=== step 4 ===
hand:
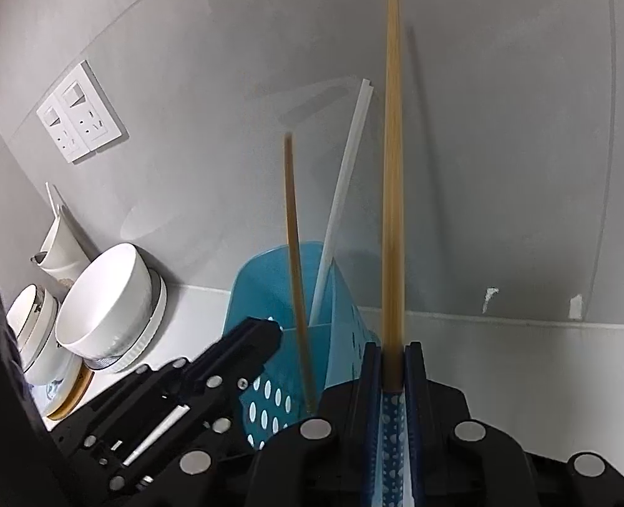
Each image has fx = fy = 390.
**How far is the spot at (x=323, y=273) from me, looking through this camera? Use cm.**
approximately 24.3 cm

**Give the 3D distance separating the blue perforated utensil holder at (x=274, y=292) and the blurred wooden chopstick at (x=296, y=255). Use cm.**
approximately 4.1 cm

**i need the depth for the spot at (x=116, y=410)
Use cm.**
approximately 15.6 cm

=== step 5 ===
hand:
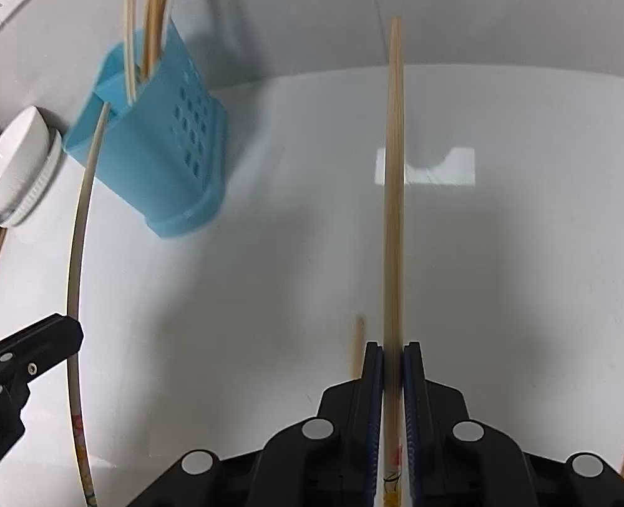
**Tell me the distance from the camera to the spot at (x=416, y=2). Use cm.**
approximately 26.8 cm

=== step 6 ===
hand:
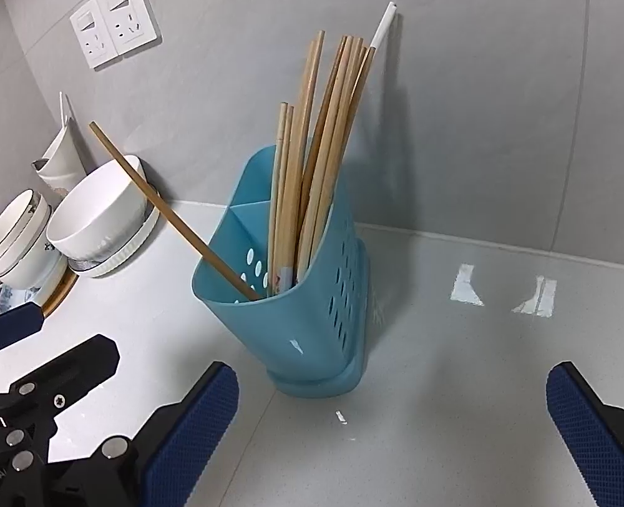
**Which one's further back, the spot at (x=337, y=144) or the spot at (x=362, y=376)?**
the spot at (x=362, y=376)

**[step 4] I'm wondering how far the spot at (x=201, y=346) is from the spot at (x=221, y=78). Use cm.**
approximately 30.9 cm

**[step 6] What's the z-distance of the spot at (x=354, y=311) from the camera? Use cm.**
approximately 29.5 cm

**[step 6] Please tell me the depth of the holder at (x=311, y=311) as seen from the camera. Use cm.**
approximately 21.2 cm

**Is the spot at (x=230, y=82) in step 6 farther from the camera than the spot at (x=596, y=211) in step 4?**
yes

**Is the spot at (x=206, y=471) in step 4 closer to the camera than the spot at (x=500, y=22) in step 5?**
yes

